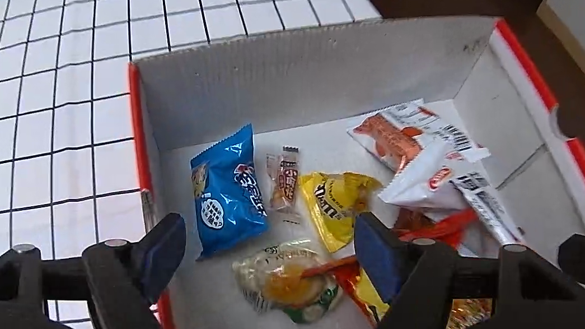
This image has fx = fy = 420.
Is the blue cookie packet at pixel (229, 209) too wide to fit between gripper fingers that open to 0.1 m?
a: No b: Yes
Answer: a: No
left or right: which way does the yellow packet at pixel (335, 199) go to reach the blue cookie packet at pixel (229, 209)?
a: left b: right
Answer: a: left
